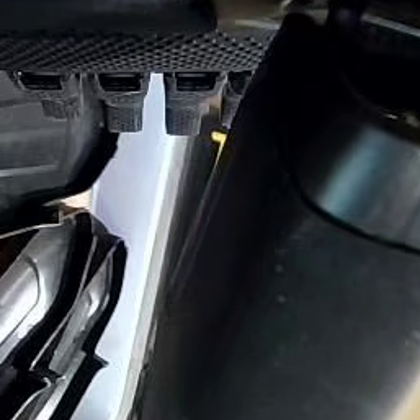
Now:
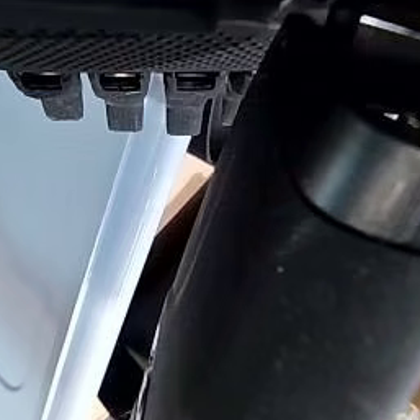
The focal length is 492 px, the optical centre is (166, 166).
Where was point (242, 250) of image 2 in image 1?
on the gripper
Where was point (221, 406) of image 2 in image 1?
on the gripper
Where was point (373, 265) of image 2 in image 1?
on the gripper
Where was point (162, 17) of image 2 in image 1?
on the gripper
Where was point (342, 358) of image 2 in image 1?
on the gripper
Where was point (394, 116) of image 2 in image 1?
on the gripper
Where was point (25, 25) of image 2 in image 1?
on the gripper
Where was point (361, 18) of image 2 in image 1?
on the gripper
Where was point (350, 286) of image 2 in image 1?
on the gripper
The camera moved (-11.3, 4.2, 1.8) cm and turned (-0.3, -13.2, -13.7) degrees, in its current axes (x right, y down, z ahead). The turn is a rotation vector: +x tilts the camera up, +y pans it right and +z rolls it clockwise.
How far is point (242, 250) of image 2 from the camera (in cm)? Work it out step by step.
Same point in image 1: it moves with the camera, so can't triangulate
Depth ~ 6.8 cm
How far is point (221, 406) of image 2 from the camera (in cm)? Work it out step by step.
Same point in image 1: it moves with the camera, so can't triangulate
Depth ~ 8.1 cm
